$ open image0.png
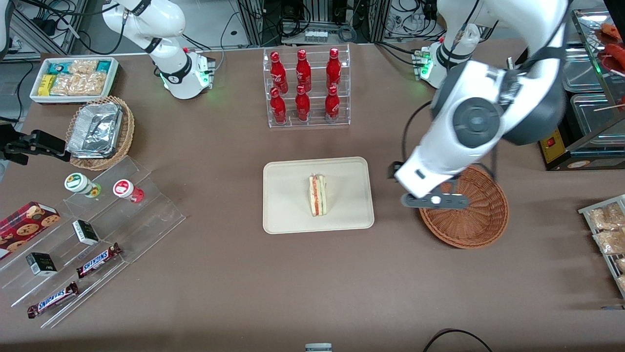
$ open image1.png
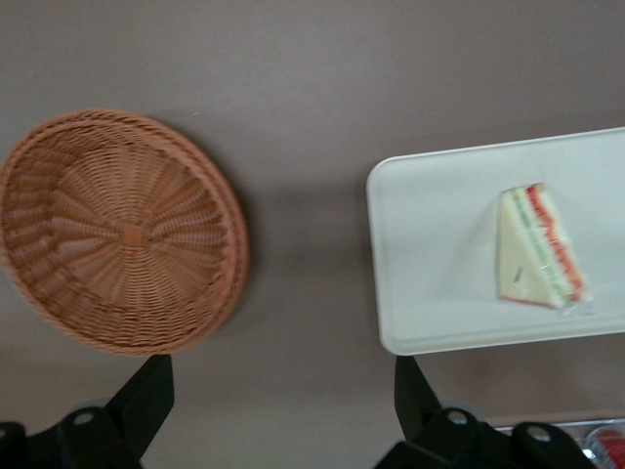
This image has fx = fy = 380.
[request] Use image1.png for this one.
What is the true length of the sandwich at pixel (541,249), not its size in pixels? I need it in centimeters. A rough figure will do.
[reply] 14 cm.
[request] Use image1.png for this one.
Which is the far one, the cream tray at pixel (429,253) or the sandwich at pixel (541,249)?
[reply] The cream tray.
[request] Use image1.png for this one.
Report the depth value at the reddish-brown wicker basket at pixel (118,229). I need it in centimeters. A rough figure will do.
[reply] 47 cm.
